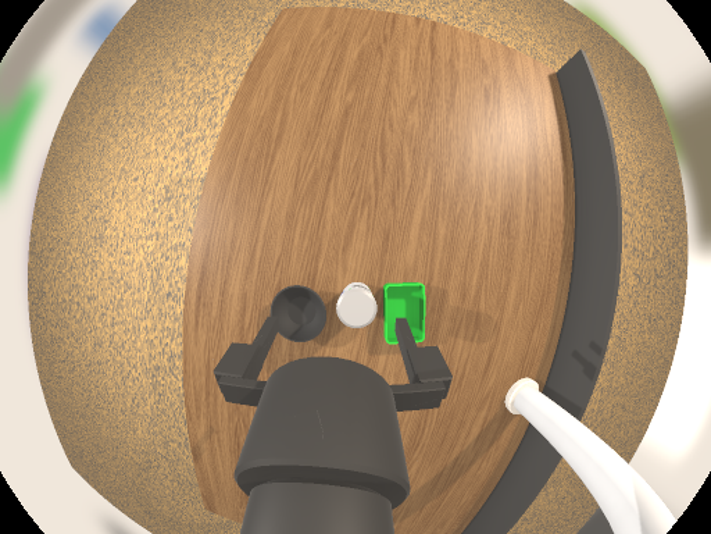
Looking down the gripper's axis, the fingertips are behind the bowl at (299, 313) by 252mm.
The along-axis distance from the fingertips to the can works out to 136mm.
In camera coordinates, the tray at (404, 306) has a depth of 454mm.
The gap between the jaw tips and the surface at (488, 202) is about 430mm.
Distance from the claw tips to the surface at (422, 305) is estimated at 285mm.
The lateral move that lines the hand up with the bowl is 85mm left.
